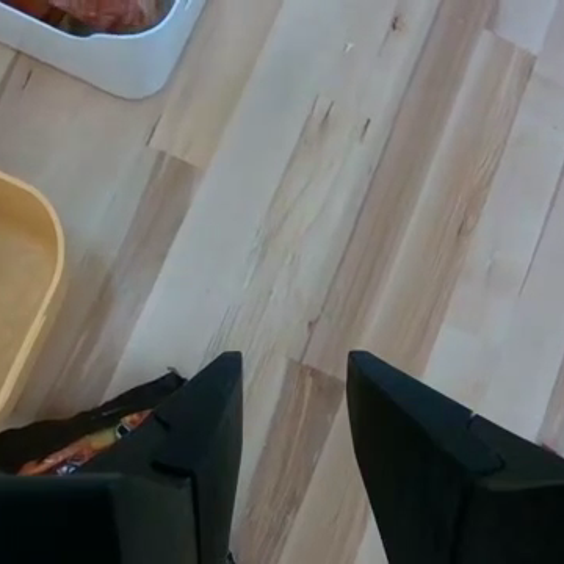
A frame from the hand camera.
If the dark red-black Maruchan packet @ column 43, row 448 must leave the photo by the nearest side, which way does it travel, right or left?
left
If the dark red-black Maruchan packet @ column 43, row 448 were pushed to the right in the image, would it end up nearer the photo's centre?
yes
